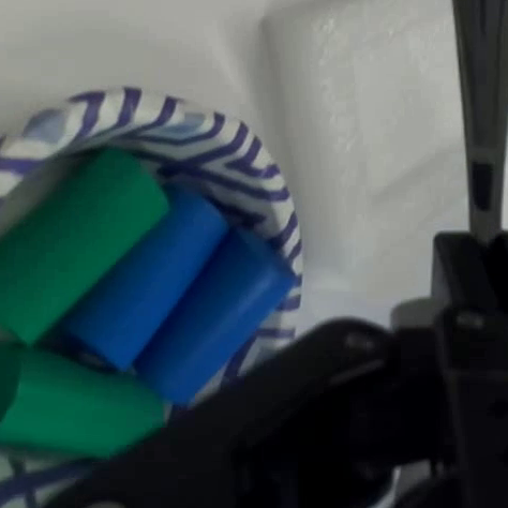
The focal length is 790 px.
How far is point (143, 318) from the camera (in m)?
0.260
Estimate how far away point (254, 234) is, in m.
0.305
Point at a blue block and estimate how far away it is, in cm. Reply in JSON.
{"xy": [120, 312], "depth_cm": 25.4}
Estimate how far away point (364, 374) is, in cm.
11.4
